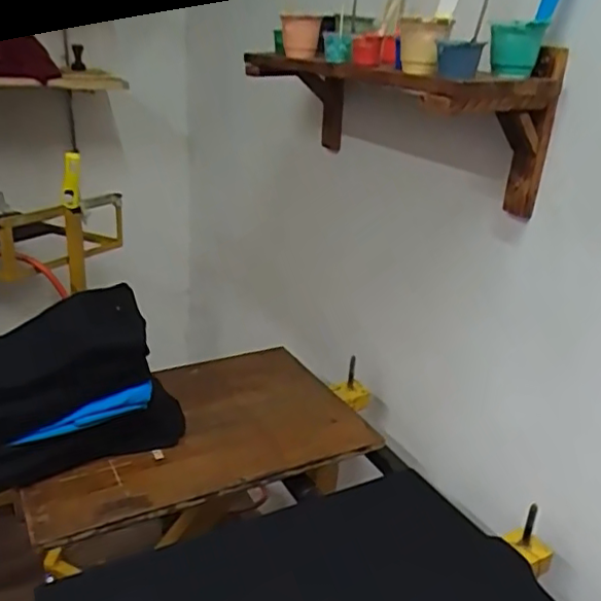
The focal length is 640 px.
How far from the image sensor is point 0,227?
147.7 centimetres

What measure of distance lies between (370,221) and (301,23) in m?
0.440

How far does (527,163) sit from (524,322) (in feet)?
1.081

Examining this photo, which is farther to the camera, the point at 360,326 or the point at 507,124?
the point at 360,326

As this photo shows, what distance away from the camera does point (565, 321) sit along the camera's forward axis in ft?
3.837

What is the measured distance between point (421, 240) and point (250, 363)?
1.549 feet

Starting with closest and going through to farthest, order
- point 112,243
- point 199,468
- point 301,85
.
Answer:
point 199,468, point 301,85, point 112,243

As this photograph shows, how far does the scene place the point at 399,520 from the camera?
40.59 inches

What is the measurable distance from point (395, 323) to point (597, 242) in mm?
563

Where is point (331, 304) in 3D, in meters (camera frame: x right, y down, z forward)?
(0.082, 0.009, 1.669)

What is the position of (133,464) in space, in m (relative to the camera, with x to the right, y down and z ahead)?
(-0.271, 0.266, 1.033)

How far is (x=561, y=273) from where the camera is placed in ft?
3.675

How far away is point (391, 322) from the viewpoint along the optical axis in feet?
5.095

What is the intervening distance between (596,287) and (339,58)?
2.014 ft

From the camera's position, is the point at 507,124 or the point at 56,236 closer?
the point at 507,124

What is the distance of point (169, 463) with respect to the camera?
1.052 m

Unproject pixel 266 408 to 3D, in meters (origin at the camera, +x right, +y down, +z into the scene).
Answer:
(-0.069, 0.216, 1.281)

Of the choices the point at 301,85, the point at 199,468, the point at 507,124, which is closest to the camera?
the point at 507,124

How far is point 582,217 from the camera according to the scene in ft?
3.468

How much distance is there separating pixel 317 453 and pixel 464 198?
62.8 centimetres

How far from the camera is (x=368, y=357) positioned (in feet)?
5.290

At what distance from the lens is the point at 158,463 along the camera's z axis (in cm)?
104.7

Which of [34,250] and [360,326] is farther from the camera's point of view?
[34,250]
